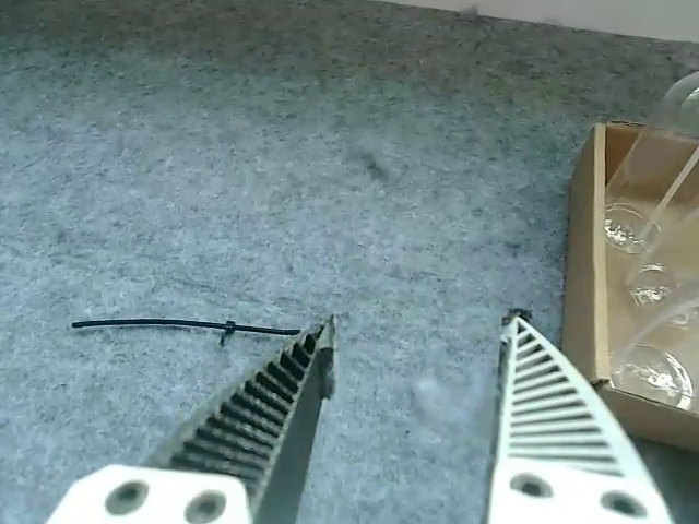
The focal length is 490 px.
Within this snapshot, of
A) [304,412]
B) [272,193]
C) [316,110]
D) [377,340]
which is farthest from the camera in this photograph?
[316,110]

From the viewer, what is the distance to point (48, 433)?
21.0 cm

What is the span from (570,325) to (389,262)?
3.59 inches

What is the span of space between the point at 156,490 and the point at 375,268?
19.0 centimetres

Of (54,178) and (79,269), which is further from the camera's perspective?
(54,178)

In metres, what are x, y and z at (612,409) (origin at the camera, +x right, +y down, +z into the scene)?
(0.104, 0.058, 0.195)

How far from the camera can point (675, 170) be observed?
226mm

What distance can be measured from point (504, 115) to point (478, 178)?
2.45 inches

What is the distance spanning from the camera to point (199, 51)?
0.361 metres

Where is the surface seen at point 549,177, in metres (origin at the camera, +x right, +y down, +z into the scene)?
(0.120, -0.050, 0.295)

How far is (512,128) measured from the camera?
12.56 inches

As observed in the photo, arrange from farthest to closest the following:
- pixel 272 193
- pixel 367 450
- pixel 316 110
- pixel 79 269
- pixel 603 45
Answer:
pixel 603 45 → pixel 316 110 → pixel 272 193 → pixel 79 269 → pixel 367 450

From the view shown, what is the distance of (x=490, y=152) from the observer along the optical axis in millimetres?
306

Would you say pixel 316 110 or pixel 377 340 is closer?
pixel 377 340

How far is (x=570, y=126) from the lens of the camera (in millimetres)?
321

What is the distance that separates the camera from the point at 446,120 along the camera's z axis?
32.3 cm

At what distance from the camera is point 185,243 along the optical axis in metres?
0.266

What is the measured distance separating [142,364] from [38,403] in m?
0.045

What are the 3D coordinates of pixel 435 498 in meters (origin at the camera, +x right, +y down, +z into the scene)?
(0.034, 0.094, 0.197)

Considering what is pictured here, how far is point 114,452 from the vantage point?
0.675 feet

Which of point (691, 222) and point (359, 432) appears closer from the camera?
point (359, 432)

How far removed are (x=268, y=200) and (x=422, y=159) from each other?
9.7cm

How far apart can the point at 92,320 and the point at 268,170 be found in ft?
0.413
